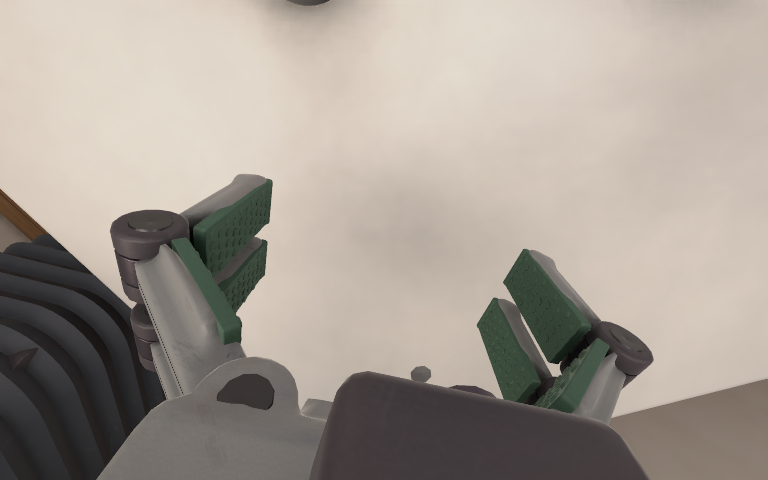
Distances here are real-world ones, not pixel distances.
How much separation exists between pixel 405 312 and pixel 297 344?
14.6 cm

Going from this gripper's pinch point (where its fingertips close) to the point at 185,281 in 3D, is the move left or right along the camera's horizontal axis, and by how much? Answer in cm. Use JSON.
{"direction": "left", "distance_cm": 4.5}

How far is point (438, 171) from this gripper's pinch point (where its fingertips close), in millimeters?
143

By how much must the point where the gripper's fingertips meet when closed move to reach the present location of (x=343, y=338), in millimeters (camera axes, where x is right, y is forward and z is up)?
(-50, 207, -108)

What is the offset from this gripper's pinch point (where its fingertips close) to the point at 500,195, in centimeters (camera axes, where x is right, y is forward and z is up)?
(10.1, 11.7, 4.9)

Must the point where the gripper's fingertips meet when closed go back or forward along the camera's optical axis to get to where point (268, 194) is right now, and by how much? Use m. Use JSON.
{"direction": "back", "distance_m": 0.020}

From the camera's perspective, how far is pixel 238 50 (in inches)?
9.19

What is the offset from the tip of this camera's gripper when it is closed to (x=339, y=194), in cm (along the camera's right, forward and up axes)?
(-4.4, 13.6, 5.3)

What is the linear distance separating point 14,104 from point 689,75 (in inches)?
22.83

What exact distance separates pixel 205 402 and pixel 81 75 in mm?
370

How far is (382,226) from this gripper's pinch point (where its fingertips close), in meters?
0.145

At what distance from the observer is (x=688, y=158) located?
0.733 feet

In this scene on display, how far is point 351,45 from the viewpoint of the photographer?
222mm

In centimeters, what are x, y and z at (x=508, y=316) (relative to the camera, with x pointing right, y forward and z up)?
(5.8, 13.2, -3.5)

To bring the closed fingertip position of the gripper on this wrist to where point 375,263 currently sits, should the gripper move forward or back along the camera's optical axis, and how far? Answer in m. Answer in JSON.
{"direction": "forward", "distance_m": 0.161}

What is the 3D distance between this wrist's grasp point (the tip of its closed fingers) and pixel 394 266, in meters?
0.160

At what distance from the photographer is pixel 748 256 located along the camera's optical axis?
247 mm

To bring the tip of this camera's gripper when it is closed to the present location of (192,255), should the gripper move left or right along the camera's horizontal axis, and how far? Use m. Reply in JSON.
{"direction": "left", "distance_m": 0.048}

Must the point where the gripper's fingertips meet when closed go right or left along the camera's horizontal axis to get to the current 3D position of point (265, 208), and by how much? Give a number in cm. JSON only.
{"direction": "left", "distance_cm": 5.1}

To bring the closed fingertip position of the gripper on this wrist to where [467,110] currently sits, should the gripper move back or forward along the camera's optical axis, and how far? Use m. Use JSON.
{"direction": "forward", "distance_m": 0.094}
